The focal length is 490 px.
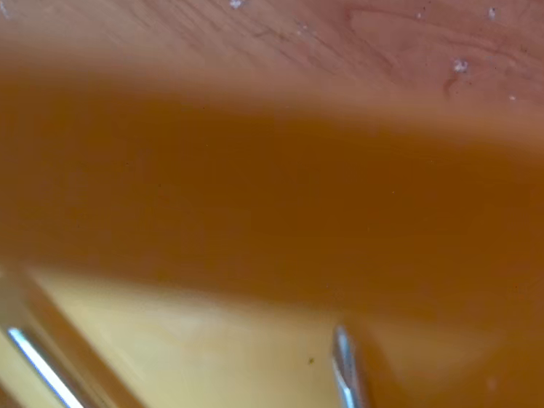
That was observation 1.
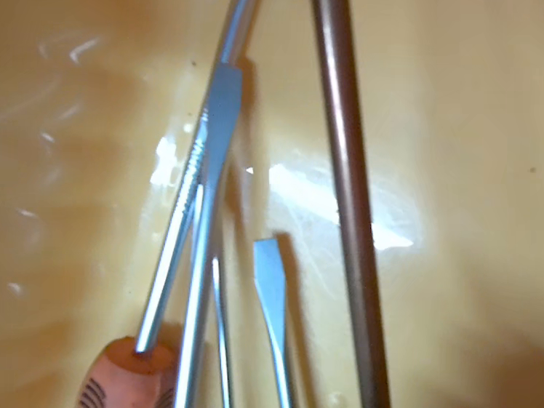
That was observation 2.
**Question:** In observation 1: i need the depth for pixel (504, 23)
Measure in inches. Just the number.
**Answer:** 5.7

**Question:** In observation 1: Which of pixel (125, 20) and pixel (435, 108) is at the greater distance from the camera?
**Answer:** pixel (125, 20)

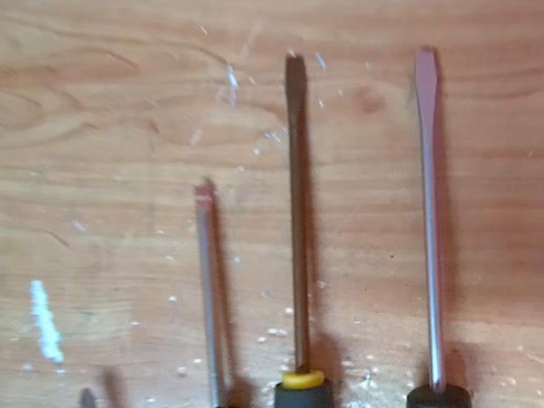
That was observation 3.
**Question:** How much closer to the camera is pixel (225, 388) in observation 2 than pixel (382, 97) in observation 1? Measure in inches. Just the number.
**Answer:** 1.0

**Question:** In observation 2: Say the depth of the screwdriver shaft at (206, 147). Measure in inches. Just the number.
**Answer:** 4.7

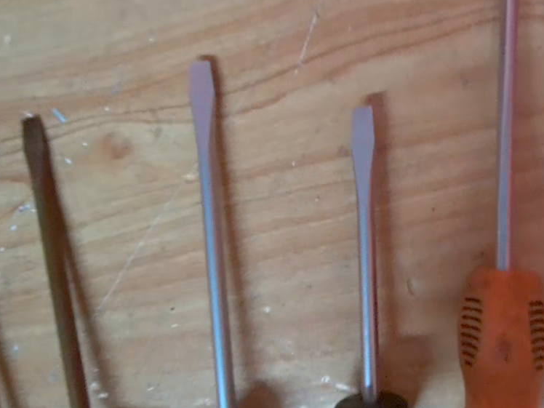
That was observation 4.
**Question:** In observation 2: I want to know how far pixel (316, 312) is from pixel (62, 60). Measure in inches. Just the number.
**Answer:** 2.8

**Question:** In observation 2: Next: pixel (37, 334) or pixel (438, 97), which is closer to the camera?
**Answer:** pixel (438, 97)

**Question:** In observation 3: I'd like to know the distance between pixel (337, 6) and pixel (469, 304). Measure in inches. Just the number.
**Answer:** 4.0

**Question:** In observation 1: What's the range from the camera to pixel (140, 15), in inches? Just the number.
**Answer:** 7.4

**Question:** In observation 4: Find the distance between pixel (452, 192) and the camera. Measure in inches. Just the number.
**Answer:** 5.1

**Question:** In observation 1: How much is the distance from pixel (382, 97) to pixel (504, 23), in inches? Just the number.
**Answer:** 1.7

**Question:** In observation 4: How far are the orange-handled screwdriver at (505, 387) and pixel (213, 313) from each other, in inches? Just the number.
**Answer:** 3.2

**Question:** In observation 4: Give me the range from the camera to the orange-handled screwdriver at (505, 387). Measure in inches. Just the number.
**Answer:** 4.1

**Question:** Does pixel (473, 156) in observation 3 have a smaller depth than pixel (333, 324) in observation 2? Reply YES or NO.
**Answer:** NO

